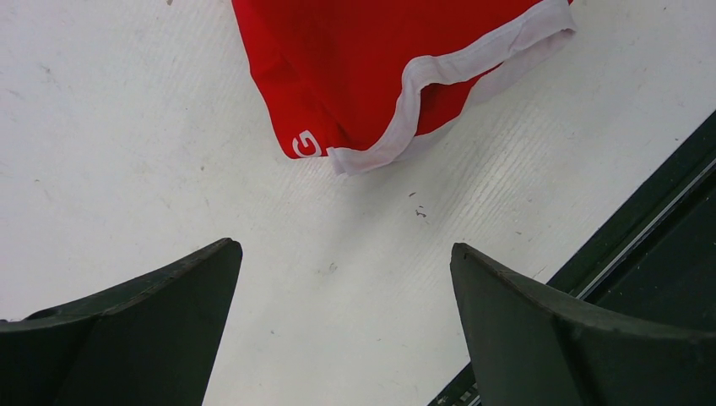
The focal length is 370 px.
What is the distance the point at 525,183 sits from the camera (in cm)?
25.7

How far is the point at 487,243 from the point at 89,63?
1.108 feet

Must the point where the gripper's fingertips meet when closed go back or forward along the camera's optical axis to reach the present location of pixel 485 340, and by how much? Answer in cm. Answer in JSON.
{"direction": "back", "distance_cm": 4.1}

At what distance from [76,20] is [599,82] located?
37.8 centimetres

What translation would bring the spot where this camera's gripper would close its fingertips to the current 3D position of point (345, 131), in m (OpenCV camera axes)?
(-0.002, -0.068, 0.096)

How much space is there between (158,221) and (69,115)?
111 mm

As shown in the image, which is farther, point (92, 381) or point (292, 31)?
point (292, 31)

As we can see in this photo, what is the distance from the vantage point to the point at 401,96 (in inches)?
9.19

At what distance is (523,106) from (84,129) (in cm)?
34.2

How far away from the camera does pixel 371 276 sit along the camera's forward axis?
0.29m

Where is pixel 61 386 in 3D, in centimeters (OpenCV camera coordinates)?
(-5.1, 3.1, 6.2)

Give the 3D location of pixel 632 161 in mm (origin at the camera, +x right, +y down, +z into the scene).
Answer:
(186, -31, 243)

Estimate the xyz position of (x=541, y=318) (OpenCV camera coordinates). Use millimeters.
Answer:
(39, 23, 76)

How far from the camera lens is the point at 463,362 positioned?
11.91 inches

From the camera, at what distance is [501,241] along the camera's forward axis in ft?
0.89

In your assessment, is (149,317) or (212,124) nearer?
(149,317)

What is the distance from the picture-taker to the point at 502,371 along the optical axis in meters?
0.10

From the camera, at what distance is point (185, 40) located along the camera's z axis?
0.27 meters

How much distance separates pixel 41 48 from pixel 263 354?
0.31 meters

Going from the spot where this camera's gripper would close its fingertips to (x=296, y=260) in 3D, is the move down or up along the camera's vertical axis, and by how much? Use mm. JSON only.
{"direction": "down", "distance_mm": 27}

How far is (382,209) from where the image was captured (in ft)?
0.91

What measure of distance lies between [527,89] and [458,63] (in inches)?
2.36

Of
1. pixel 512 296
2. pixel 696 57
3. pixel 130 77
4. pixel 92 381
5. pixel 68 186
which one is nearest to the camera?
pixel 92 381

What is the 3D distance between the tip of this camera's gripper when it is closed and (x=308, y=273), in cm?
16.1

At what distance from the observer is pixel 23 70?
292mm

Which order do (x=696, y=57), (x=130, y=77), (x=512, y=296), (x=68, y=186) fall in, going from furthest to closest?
(x=68, y=186), (x=130, y=77), (x=696, y=57), (x=512, y=296)

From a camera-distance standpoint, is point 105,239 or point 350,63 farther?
point 105,239
